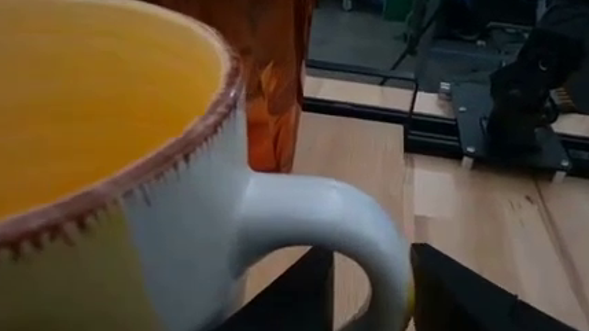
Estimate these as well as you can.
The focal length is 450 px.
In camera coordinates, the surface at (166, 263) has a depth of 6.2 centimetres.
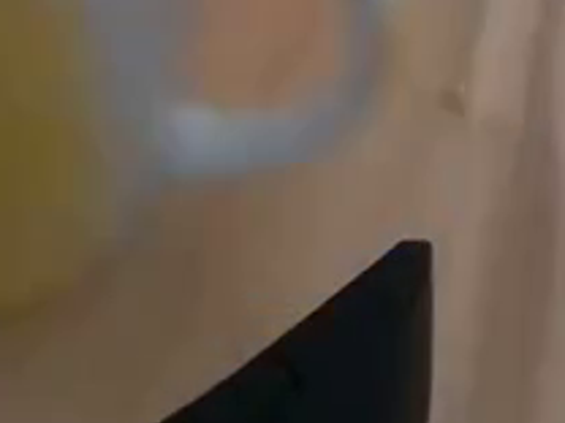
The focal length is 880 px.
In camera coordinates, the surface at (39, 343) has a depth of 34.2 centimetres.
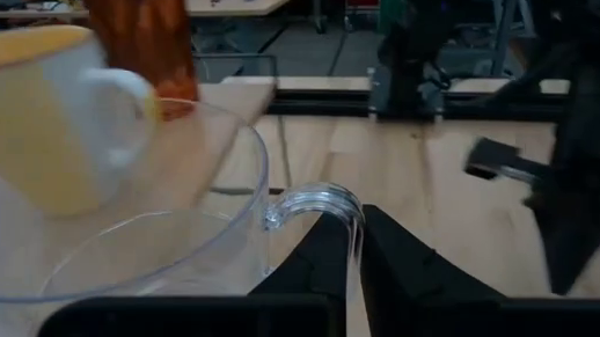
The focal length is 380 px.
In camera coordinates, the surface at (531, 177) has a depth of 29.1 centimetres.
